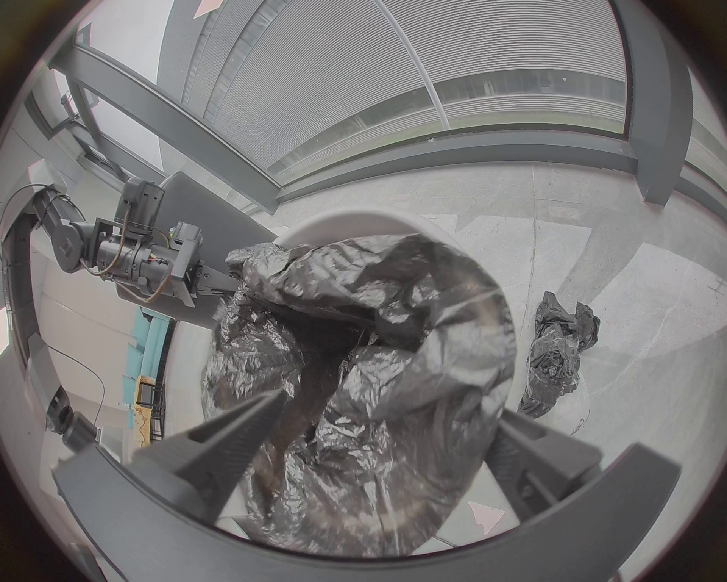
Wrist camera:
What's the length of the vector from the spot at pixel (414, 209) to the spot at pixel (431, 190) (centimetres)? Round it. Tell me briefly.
About 7 centimetres apart.
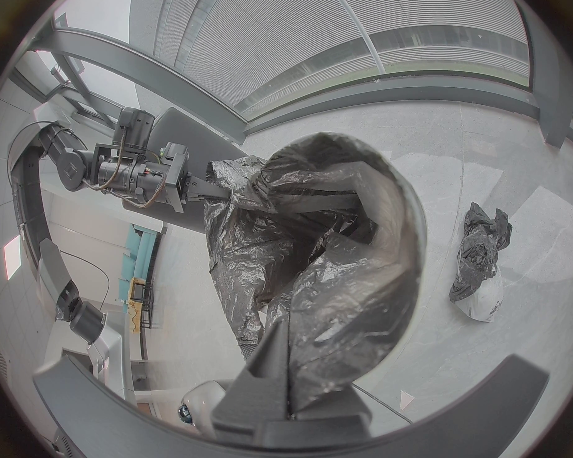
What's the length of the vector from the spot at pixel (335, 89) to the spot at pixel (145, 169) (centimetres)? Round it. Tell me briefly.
About 67 centimetres apart.
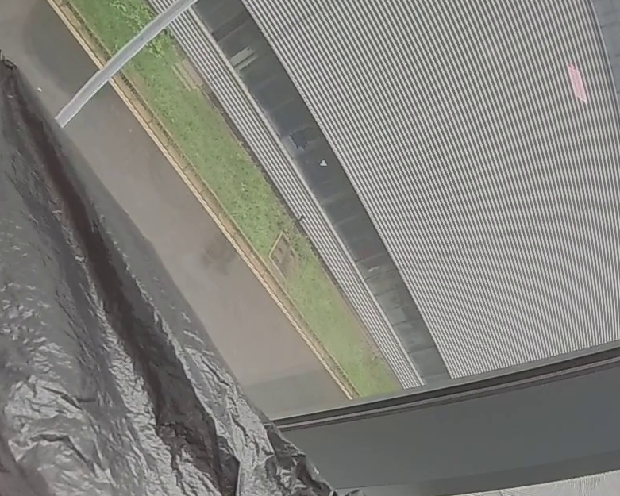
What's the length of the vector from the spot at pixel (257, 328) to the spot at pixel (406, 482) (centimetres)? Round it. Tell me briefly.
About 34 centimetres apart.
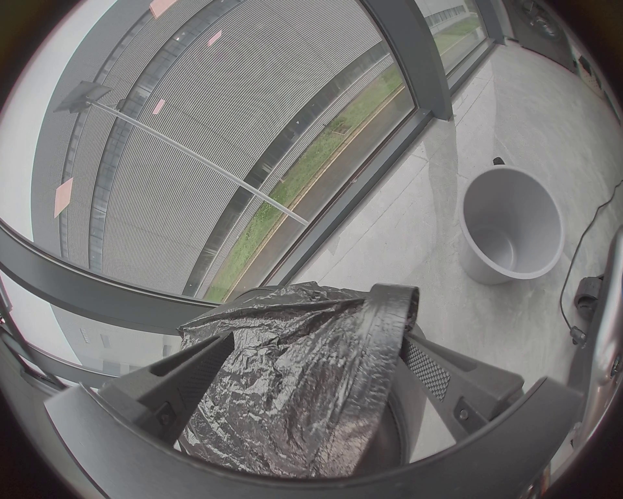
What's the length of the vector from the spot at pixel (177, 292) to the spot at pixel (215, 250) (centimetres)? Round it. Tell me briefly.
About 26 centimetres apart.
